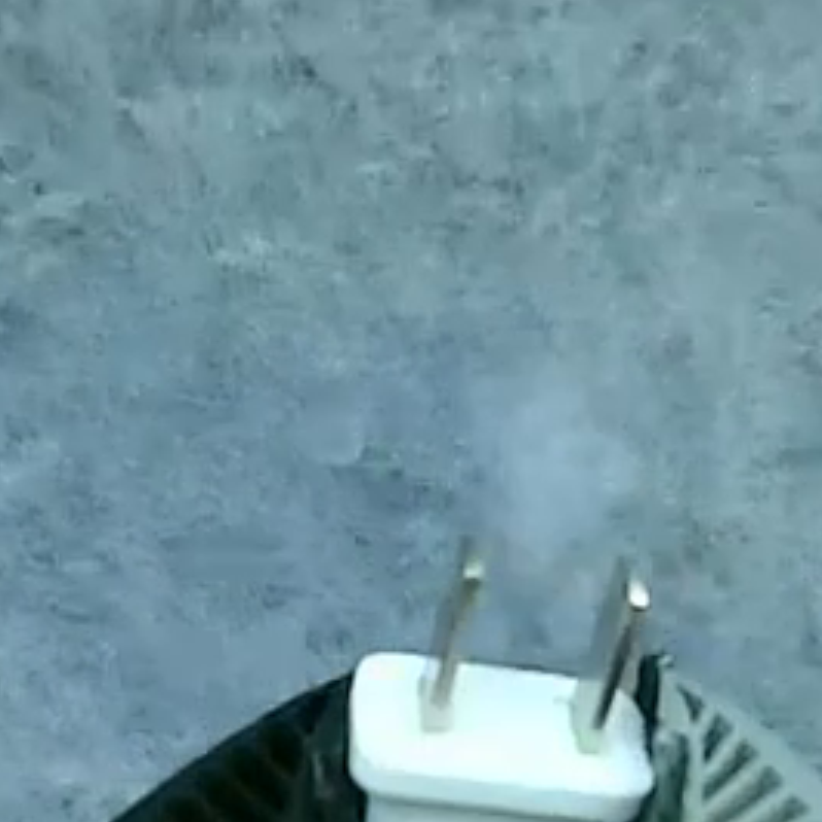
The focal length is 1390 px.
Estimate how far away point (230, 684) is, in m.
0.161
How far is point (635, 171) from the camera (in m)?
0.145
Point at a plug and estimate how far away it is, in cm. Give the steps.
Pixel: (492, 771)
Opposite edges: (369, 801), (644, 796)
Size in pixels = √((644 - 369)² + (801 - 796)²) = 275 px
Actual size ≈ 2.3 cm
Depth = focal length · actual size / size in pixels = 1390 · 2.3 / 275 = 11.6 cm
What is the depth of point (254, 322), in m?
0.151
